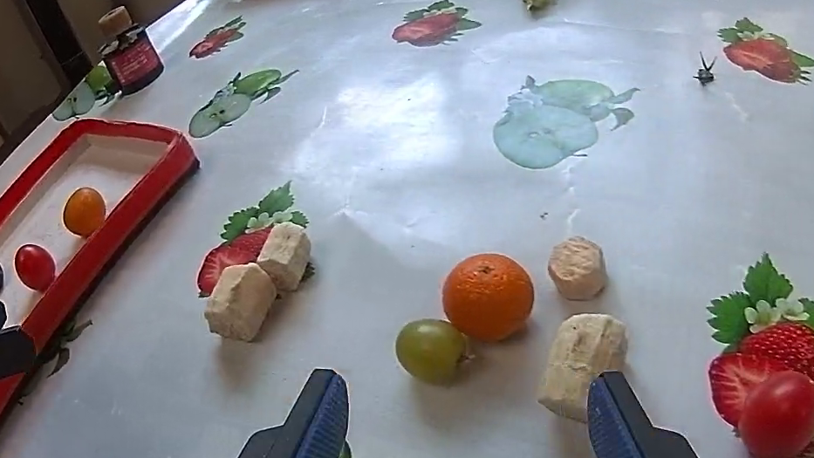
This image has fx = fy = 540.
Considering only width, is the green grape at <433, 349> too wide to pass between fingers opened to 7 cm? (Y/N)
N
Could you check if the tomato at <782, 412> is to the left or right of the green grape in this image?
right
